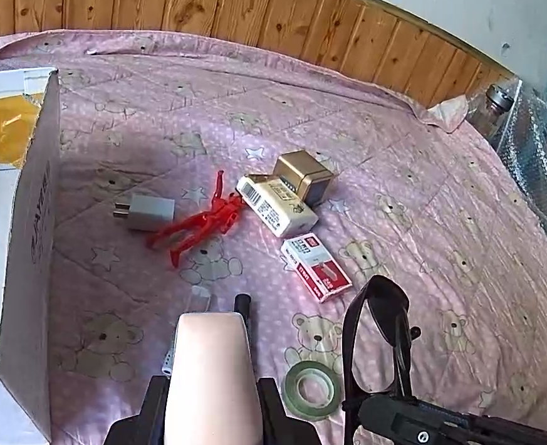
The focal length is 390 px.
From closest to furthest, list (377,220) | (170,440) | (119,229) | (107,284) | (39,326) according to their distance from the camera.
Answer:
(170,440)
(39,326)
(107,284)
(119,229)
(377,220)

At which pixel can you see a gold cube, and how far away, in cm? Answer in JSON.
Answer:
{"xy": [306, 174], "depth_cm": 41.8}

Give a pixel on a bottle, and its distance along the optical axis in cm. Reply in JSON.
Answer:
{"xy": [500, 102], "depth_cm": 75.8}

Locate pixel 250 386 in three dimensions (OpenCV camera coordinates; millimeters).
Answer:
(-5, 41, 90)

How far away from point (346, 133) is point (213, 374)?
0.60 m

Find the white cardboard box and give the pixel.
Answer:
(24, 265)

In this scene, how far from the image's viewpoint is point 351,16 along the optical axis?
0.70 m

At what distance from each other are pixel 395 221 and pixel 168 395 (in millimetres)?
445

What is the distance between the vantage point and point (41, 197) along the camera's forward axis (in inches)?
9.33

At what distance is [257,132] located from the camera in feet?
1.80

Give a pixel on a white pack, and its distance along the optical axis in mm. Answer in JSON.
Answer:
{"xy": [275, 205], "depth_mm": 382}

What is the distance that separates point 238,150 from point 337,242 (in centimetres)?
18.0

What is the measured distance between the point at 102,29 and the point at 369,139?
20.30 inches

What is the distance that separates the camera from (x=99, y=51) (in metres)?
0.60

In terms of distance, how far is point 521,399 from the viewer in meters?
0.34

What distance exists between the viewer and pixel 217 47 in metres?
0.68

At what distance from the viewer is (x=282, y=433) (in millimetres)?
84

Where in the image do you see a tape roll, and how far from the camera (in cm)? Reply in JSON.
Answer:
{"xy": [312, 384], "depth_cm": 28.5}

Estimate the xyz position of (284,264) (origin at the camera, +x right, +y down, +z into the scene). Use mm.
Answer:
(11, 40, 373)

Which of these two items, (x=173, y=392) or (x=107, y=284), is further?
(x=107, y=284)

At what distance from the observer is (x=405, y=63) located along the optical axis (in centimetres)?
79.9

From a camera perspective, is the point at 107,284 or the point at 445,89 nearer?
the point at 107,284

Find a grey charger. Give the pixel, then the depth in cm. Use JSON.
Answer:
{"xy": [150, 213], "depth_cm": 34.0}
